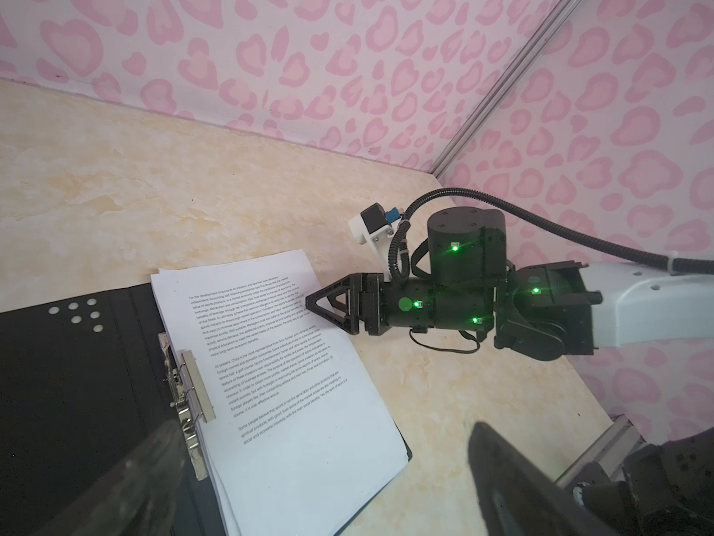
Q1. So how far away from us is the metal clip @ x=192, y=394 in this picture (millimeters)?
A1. Roughly 276 millimeters

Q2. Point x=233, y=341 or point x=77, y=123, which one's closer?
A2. Point x=233, y=341

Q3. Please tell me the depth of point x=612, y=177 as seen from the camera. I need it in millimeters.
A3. Roughly 716 millimeters

